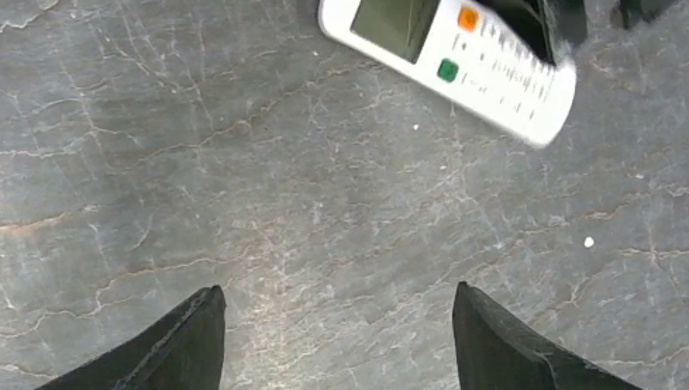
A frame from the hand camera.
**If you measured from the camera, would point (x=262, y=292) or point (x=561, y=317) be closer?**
Point (x=262, y=292).

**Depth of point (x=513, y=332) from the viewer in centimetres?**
Around 11.0 cm.

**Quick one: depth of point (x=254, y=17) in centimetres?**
Around 27.3 cm.

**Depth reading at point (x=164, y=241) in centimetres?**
Around 26.3 cm.

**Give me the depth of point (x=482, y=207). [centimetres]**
Around 32.8 cm.

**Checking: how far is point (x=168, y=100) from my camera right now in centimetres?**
Around 26.0 cm.

